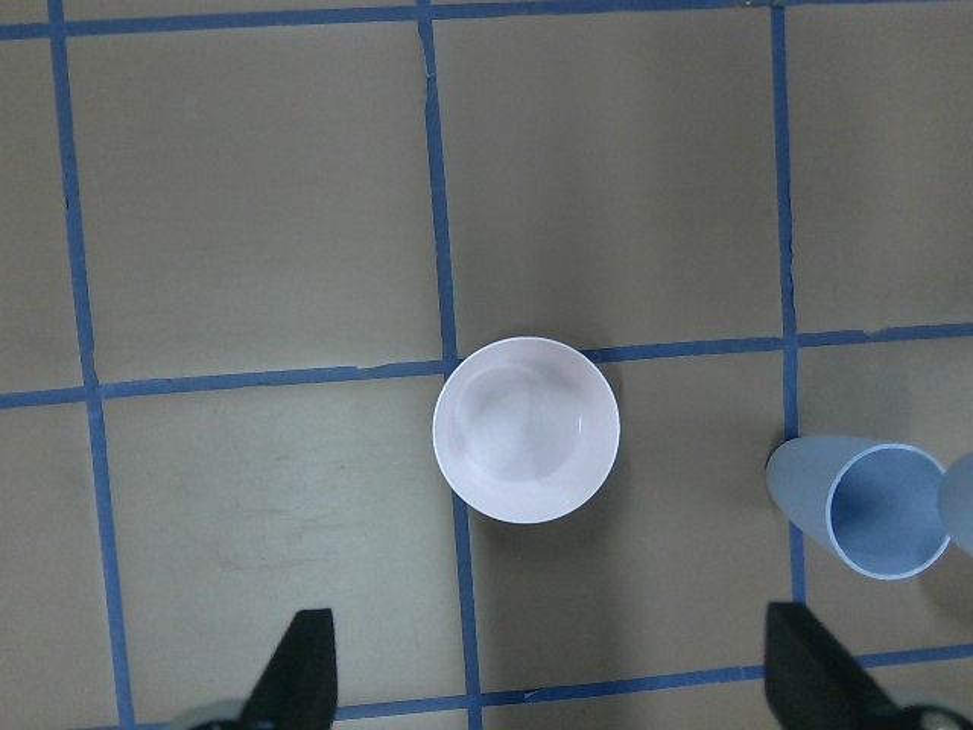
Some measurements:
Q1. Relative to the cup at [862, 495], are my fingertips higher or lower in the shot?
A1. Lower.

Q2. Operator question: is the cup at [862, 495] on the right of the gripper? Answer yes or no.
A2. Yes.

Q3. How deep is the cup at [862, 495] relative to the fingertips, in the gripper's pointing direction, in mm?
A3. Approximately 312 millimetres.

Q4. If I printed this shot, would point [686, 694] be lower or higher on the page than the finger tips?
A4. Lower.

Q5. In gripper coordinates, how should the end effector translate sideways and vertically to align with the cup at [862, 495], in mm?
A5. Right 240 millimetres and down 63 millimetres.

